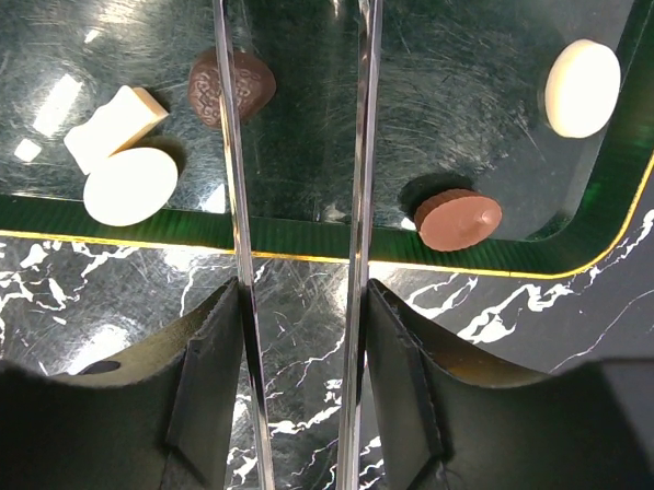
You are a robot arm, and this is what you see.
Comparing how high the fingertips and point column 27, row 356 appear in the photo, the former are higher.
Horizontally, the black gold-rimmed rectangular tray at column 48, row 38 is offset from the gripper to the left.
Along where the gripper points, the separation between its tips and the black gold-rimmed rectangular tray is 8 cm.
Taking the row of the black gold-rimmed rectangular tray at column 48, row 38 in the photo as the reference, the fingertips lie below it.
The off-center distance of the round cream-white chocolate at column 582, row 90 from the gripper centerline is 12 cm right.
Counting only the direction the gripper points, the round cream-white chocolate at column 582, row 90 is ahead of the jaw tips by 8 cm.
